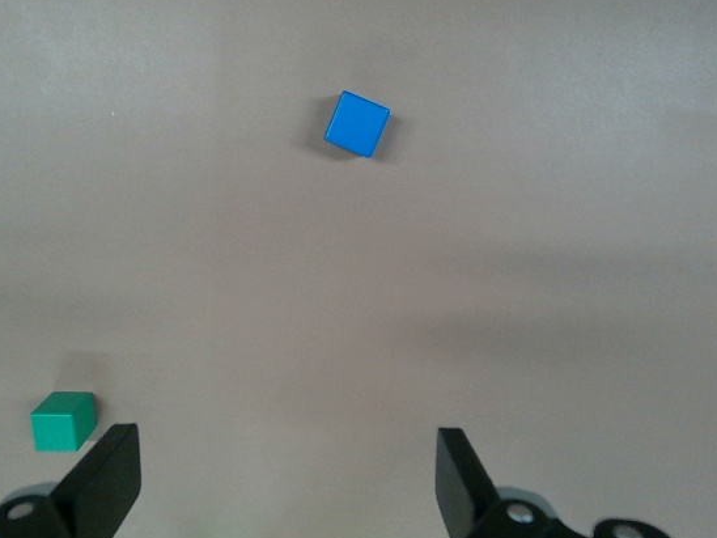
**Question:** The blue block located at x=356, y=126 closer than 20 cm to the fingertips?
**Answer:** No

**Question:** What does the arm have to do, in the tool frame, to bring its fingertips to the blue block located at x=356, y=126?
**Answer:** Right: 4.3 cm, up: 14.6 cm and forward: 34.1 cm

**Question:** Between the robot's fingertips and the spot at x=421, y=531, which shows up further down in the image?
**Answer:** The spot at x=421, y=531

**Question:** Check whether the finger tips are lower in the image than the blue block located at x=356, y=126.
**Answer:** Yes

